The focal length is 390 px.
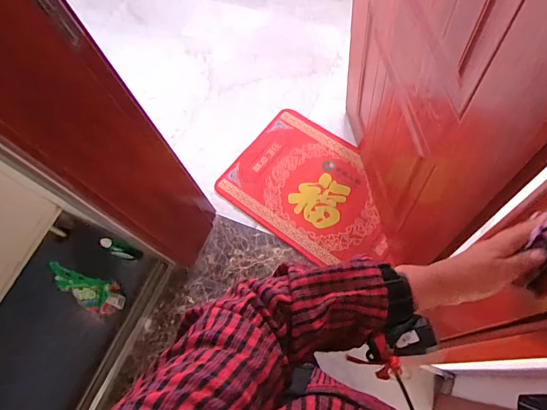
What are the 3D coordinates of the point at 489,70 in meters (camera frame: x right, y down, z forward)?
(0.312, -0.194, 0.547)

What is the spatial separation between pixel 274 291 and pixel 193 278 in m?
1.176

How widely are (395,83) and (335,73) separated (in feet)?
2.366

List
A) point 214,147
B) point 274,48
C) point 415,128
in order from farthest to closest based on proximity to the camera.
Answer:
point 274,48 → point 214,147 → point 415,128

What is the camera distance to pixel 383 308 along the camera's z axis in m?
0.405

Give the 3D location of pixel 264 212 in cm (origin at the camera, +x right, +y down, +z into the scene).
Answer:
(-3.4, 3.0, 150.0)

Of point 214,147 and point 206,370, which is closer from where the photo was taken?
point 206,370

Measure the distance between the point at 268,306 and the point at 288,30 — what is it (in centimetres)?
177.9

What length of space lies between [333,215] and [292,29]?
3.244ft

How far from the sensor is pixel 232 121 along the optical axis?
170.8 centimetres

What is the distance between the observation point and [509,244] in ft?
1.384

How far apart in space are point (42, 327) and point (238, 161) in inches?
35.77

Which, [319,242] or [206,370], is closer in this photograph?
[206,370]

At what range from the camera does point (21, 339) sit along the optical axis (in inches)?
52.30

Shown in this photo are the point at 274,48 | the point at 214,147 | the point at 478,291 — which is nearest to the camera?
the point at 478,291

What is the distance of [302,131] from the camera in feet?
5.354

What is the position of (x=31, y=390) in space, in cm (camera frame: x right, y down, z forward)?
(-83.5, 64.2, 139.3)

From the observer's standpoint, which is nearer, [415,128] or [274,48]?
[415,128]

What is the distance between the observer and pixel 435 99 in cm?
76.7

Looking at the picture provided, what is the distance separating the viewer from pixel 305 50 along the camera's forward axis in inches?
72.70

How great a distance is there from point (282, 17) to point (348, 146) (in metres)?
0.814

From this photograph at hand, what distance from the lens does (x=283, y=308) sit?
0.393 metres

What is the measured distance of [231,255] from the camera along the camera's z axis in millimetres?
1480
